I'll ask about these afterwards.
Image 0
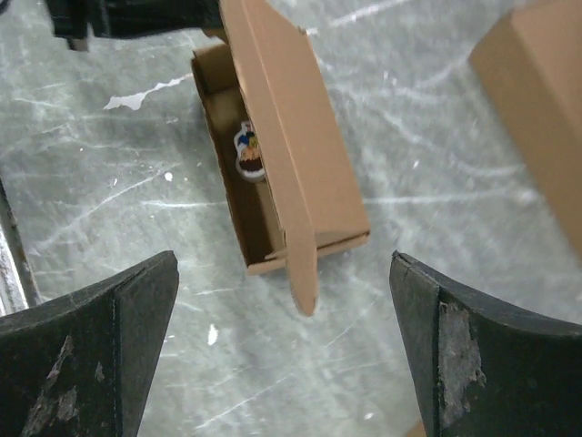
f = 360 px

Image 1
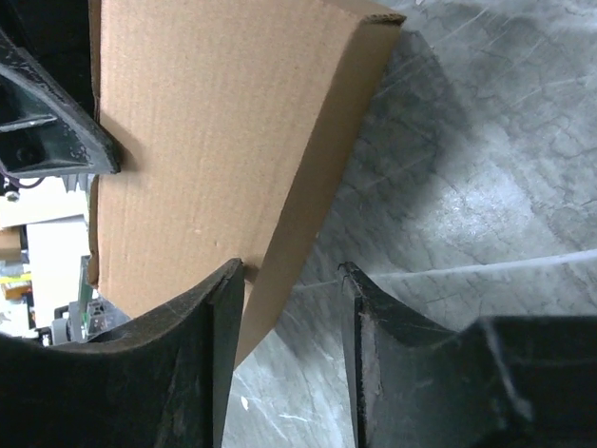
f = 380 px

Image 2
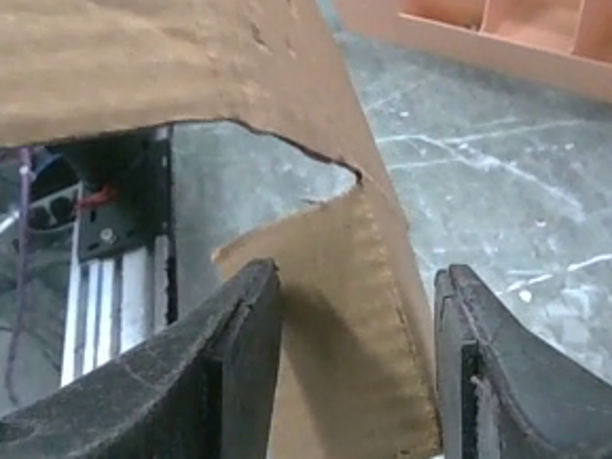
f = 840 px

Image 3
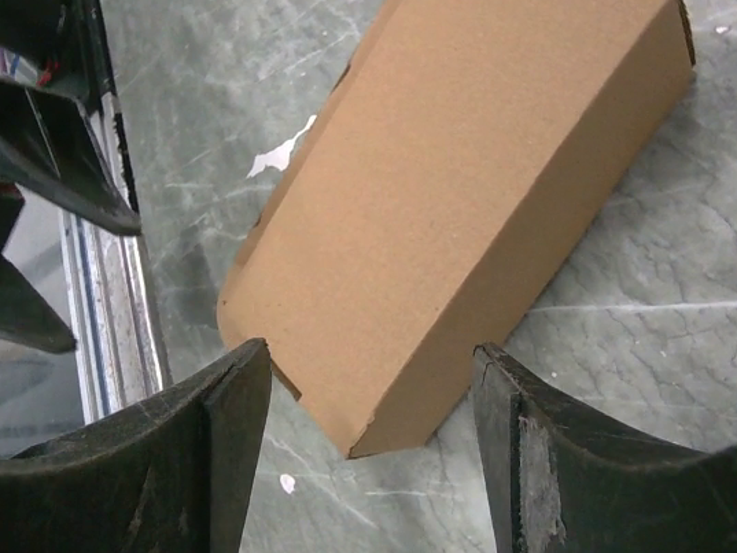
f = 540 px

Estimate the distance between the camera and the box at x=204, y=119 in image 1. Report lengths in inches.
5.4 inches

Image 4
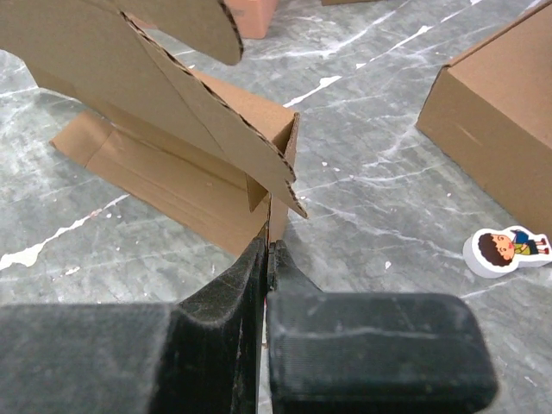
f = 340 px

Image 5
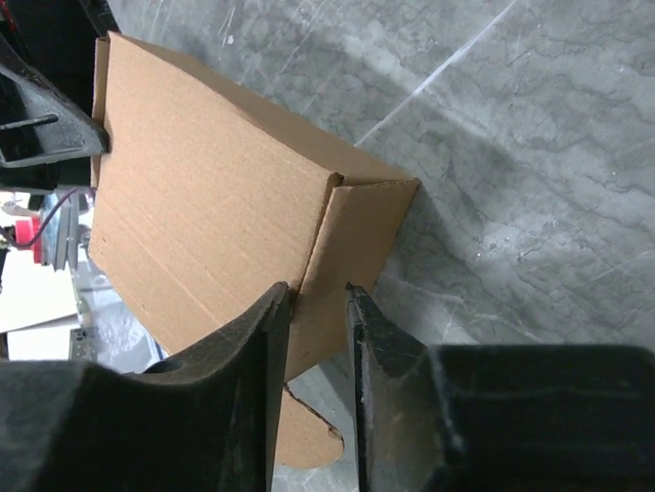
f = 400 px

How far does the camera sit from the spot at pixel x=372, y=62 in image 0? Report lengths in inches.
13.7 inches

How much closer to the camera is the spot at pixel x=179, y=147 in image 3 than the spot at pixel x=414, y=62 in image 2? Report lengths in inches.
13.8 inches

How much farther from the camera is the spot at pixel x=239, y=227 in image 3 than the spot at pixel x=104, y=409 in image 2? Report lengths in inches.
9.4 inches

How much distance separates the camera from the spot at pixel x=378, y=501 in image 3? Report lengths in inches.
9.5 inches

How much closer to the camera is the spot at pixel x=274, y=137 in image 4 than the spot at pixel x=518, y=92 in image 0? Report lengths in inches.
5.4 inches

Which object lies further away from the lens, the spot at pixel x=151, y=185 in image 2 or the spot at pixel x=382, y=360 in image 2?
The spot at pixel x=151, y=185 in image 2

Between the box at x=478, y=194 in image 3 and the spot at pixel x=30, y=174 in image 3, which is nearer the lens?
The box at x=478, y=194 in image 3

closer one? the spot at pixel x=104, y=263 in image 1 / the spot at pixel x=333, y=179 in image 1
The spot at pixel x=333, y=179 in image 1

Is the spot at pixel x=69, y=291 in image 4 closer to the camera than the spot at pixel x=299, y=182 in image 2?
Yes

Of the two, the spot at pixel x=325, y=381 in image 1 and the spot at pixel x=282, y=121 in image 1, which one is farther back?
The spot at pixel x=325, y=381 in image 1

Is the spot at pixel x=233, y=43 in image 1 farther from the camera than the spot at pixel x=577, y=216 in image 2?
No

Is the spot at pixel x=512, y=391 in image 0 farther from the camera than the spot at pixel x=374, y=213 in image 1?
No

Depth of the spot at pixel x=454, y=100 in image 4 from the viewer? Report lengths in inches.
9.4 inches

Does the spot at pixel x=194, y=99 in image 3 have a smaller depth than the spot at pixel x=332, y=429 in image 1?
No

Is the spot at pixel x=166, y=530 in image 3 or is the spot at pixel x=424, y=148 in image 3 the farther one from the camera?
The spot at pixel x=424, y=148 in image 3

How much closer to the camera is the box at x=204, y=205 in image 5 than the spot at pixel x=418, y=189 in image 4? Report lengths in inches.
3.2 inches

